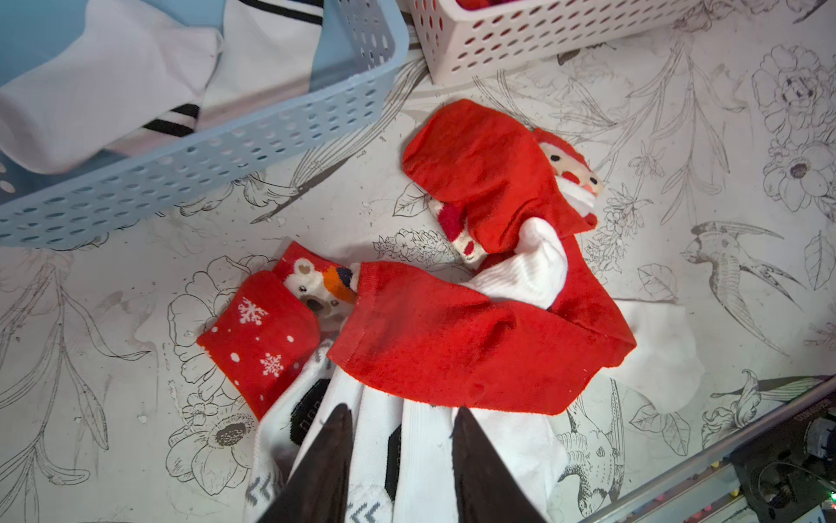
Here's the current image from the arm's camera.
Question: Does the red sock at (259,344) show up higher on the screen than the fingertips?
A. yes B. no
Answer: A

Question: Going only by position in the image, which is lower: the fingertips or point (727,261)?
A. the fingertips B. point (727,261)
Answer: A

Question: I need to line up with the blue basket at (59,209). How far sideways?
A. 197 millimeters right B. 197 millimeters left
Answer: B

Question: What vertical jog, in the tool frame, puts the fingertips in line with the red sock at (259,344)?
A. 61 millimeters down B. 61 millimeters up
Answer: A

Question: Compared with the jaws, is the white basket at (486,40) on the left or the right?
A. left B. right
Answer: B

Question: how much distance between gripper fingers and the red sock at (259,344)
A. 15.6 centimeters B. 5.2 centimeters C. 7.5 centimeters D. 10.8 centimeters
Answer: A

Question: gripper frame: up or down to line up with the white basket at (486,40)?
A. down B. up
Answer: B

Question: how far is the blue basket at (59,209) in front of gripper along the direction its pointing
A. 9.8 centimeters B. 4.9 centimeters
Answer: A

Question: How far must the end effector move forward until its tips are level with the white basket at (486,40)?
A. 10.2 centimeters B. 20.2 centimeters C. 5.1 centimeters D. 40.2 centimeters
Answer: B

